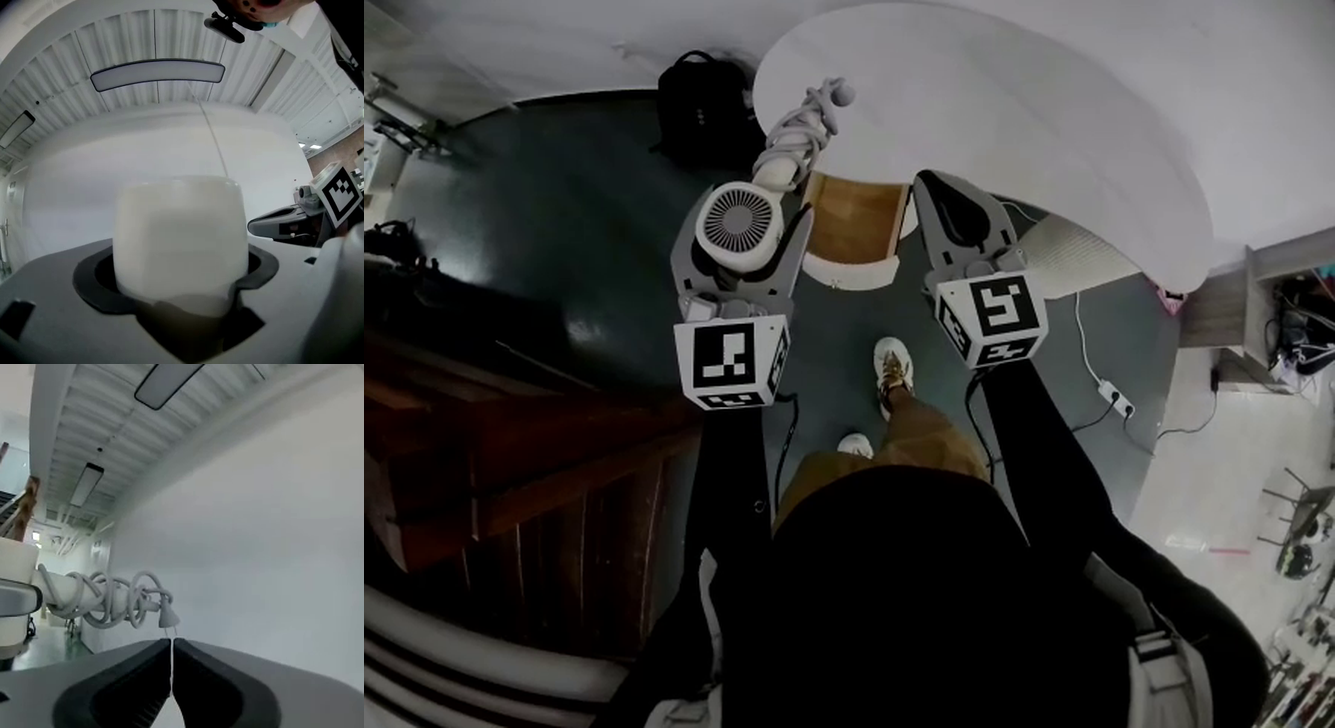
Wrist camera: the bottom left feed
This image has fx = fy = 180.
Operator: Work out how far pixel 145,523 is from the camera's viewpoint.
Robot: 1.8 metres
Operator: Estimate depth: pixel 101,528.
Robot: 3.1 metres
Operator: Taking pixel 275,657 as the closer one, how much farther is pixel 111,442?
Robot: 1.1 metres
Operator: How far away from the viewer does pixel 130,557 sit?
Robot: 1.9 metres
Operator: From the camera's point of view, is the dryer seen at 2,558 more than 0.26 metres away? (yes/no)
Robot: no
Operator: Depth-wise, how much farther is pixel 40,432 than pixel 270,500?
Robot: 0.5 metres
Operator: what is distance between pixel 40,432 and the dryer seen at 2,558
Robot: 1.9 metres
